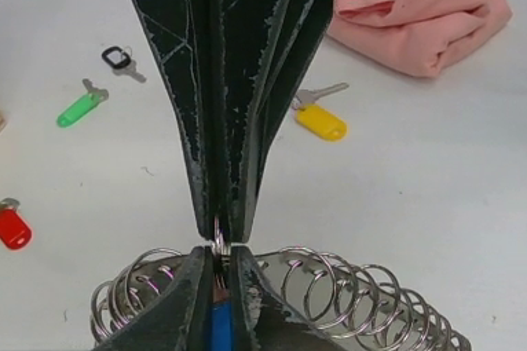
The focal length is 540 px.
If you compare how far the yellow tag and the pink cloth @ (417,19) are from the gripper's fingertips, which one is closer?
yellow tag
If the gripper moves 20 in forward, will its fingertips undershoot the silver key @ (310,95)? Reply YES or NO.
NO.
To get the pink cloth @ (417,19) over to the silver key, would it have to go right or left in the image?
left
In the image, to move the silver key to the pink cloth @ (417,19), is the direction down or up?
up
